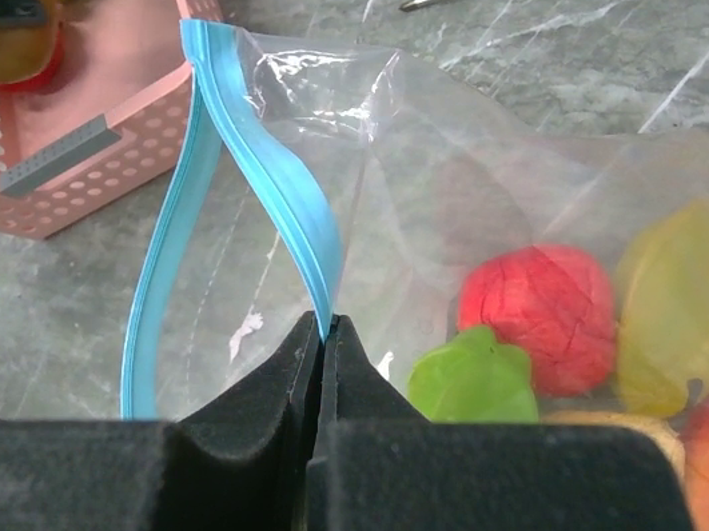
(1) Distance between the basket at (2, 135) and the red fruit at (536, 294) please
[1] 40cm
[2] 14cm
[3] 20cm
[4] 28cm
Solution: 1
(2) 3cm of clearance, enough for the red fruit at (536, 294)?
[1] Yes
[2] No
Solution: 2
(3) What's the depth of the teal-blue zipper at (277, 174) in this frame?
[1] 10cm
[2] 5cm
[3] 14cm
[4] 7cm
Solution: 3
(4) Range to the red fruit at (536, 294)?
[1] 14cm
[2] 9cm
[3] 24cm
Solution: 3
